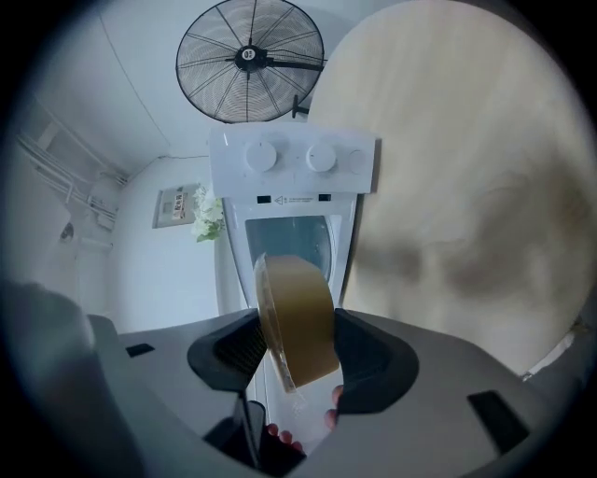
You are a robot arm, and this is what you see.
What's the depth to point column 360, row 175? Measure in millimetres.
Roughly 202 mm from the viewpoint.
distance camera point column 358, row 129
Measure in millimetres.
I'd say 232 mm.
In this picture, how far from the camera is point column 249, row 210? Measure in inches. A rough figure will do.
Looks like 9 in.
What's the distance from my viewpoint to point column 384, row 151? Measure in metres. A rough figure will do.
Maybe 0.19 m.
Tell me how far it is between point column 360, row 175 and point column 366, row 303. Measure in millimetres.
Close to 264 mm.
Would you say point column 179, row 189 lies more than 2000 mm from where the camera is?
no
